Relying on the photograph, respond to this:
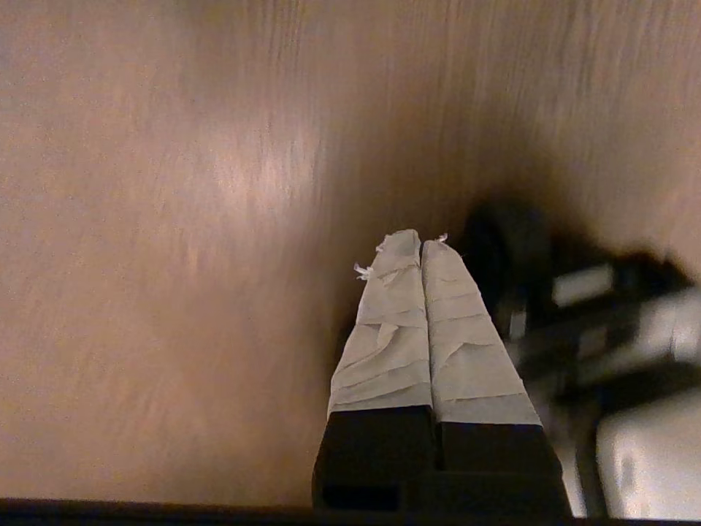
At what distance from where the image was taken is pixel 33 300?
58.4 cm

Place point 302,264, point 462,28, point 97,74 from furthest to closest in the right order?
point 302,264, point 462,28, point 97,74

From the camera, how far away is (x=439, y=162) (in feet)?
2.071

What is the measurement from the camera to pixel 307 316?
2.249 feet

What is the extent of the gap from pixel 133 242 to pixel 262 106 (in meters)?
0.226

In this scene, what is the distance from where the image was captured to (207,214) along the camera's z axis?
579 mm

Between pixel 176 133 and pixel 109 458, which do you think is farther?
pixel 109 458

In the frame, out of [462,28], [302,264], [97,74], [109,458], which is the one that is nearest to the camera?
[97,74]

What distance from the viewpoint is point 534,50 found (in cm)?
56.1

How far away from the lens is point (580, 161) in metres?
0.548

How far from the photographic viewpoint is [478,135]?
2.036 feet

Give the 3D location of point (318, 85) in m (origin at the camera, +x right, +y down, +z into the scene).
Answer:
(-0.035, -0.195, 0.522)

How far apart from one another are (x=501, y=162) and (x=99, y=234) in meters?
0.516

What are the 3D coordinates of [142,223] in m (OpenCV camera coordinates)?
(-0.243, -0.046, 0.562)

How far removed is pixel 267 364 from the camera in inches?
27.51

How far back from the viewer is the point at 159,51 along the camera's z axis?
0.457 m

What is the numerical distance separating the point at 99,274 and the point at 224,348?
0.194 metres

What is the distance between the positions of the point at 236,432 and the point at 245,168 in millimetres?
428

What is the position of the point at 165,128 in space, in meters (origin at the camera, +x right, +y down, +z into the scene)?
(-0.193, -0.141, 0.503)

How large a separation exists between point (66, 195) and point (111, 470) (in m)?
0.473

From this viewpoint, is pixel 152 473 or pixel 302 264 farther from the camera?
pixel 152 473

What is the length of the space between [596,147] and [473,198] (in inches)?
7.21
